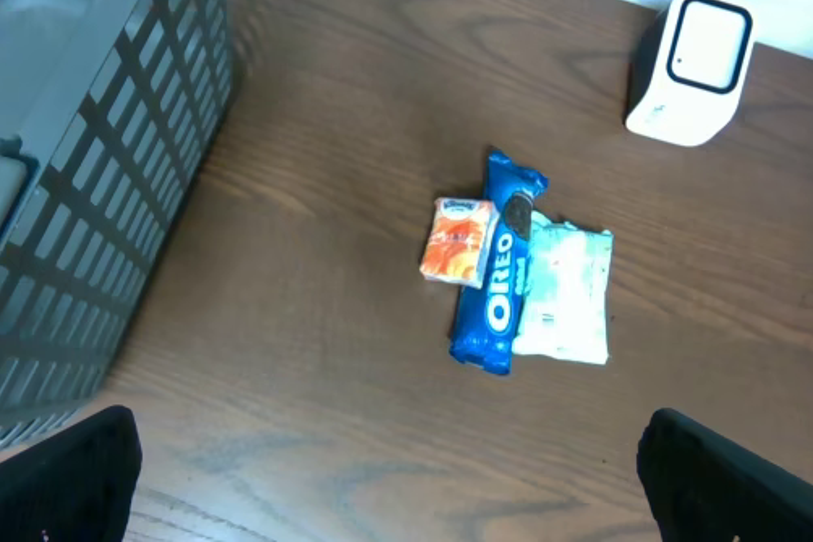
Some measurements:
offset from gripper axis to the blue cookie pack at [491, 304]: right by 0.088 m / down by 0.161 m
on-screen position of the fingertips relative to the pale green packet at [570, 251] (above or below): below
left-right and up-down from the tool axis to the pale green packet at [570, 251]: right by 0.160 m / down by 0.128 m
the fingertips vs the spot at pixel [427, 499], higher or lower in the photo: higher
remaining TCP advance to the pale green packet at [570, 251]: 0.337 m
